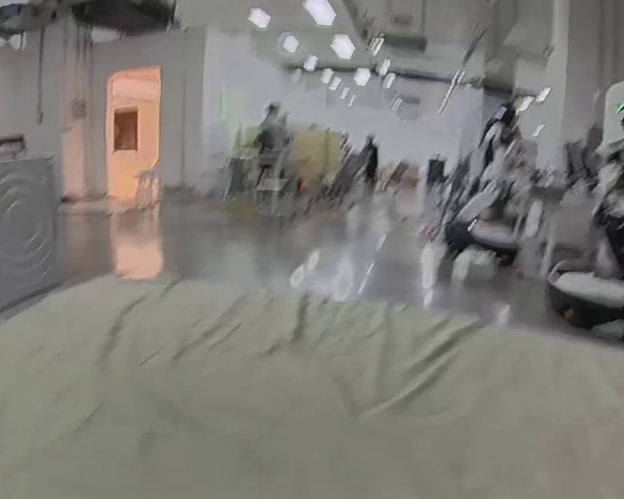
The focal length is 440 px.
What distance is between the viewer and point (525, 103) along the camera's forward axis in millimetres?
6428

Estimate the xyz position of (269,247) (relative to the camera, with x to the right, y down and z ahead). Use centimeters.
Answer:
(-38.1, -2.0, 401.0)

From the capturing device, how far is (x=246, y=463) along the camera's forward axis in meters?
0.429

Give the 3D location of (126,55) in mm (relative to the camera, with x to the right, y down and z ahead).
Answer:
(-2966, -3483, 6763)

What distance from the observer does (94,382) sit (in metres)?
0.574

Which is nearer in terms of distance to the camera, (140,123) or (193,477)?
(193,477)

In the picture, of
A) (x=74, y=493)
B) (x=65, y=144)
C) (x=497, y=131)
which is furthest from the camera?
(x=65, y=144)

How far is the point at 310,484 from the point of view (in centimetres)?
40.2

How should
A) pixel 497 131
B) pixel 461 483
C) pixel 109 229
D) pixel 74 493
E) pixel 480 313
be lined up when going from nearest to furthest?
pixel 74 493
pixel 461 483
pixel 480 313
pixel 497 131
pixel 109 229

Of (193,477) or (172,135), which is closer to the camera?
(193,477)

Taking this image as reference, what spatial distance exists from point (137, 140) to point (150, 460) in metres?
7.408

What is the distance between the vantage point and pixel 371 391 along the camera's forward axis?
0.607 m

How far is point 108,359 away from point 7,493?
0.323 meters

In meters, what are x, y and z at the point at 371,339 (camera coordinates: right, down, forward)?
(0.111, 0.164, 0.798)

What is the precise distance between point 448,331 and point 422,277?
258.4 centimetres

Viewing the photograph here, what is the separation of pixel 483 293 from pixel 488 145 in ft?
5.118

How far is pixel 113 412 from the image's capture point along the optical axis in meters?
0.502

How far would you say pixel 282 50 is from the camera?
7082mm

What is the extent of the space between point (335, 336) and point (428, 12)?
294.94 inches

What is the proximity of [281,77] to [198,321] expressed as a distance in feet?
23.164

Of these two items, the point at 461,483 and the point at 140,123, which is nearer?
the point at 461,483

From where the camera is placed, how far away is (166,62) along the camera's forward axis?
21.969ft

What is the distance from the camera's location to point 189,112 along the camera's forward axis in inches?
267.67
